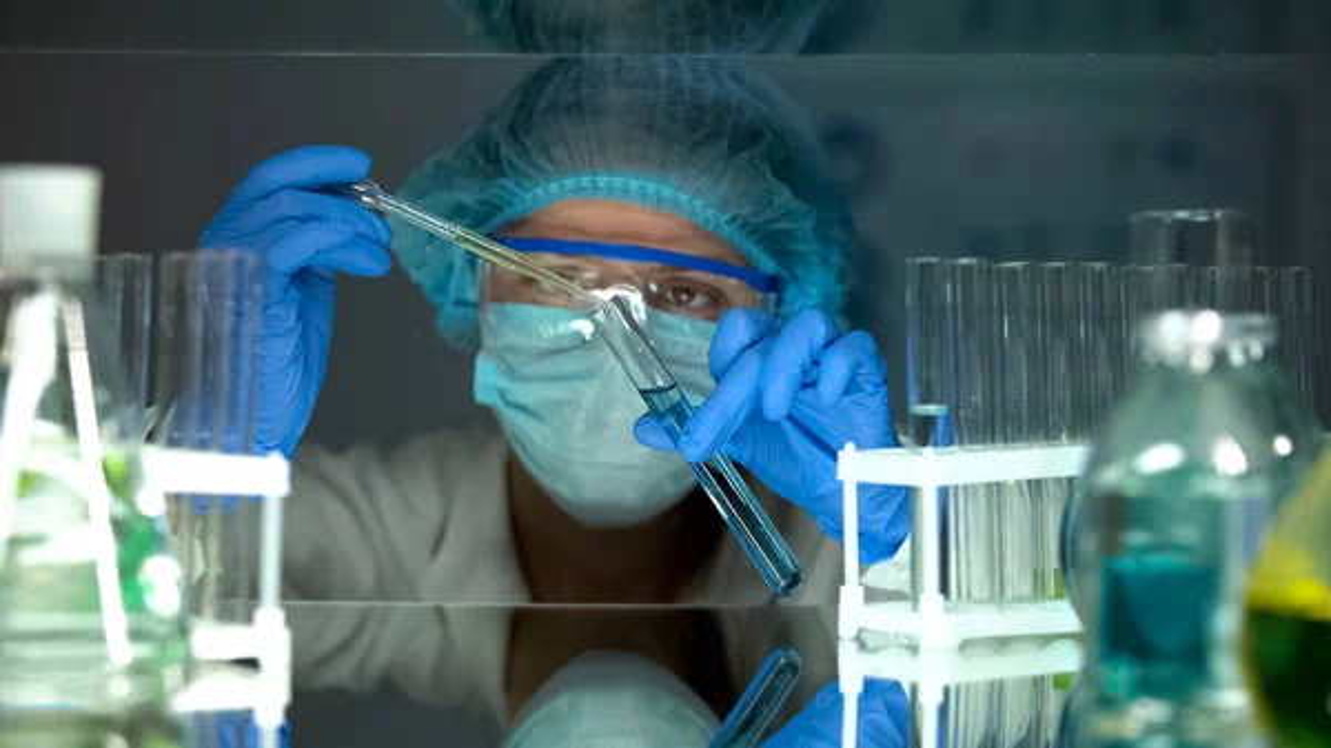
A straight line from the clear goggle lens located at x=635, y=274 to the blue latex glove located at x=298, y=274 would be 0.20 m long.
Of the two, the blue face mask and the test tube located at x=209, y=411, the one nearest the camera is the test tube.
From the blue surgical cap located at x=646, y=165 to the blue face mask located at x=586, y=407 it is 0.14 m.
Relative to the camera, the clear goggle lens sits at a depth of 1.37 m.
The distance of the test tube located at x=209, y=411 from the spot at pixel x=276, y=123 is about 0.50 m.
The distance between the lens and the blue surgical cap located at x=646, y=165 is 1.39 m.
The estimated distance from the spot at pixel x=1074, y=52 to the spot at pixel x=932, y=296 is 0.41 m.
